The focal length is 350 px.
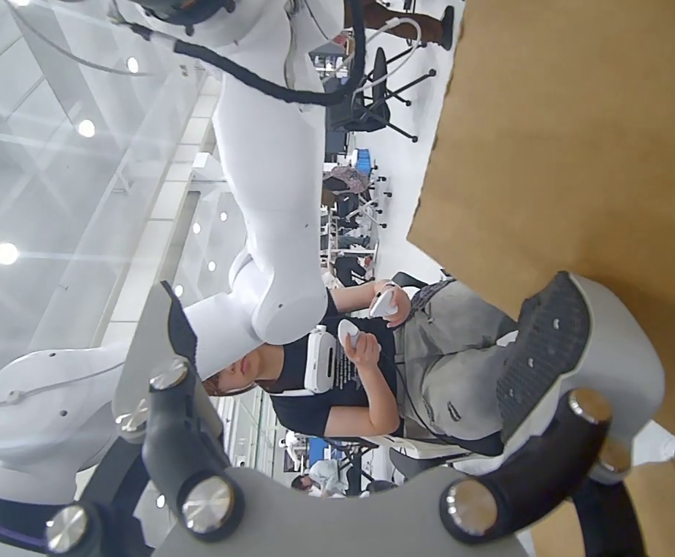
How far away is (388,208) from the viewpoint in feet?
11.953

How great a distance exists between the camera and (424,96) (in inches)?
102.27

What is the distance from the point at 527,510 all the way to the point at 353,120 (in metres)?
3.067

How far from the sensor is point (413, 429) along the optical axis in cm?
93.9

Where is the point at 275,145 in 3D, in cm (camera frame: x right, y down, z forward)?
(-5.2, -10.7, 28.1)

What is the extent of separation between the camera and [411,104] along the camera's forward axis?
2.862 metres

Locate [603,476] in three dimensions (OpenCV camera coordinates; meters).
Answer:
(0.055, 0.042, 0.067)

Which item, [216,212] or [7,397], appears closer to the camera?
[7,397]

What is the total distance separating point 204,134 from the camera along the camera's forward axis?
5854mm

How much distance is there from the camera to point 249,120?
26.2 cm

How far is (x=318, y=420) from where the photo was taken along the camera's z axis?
92.8 cm

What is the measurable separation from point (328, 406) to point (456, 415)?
0.329m

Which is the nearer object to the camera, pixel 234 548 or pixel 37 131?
pixel 234 548

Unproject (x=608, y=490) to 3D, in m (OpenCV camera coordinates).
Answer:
(0.058, 0.045, 0.068)

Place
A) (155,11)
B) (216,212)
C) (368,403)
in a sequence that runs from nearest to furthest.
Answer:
(155,11) → (368,403) → (216,212)

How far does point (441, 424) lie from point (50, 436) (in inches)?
29.28

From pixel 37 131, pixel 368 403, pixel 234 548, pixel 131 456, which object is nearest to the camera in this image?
pixel 234 548

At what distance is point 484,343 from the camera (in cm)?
77.8

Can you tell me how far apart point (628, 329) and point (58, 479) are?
1.621ft

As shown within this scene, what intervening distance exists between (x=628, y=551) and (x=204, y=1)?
0.766 feet

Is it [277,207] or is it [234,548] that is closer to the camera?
[234,548]

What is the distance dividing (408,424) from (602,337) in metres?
0.961

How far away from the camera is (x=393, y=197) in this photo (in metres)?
3.474
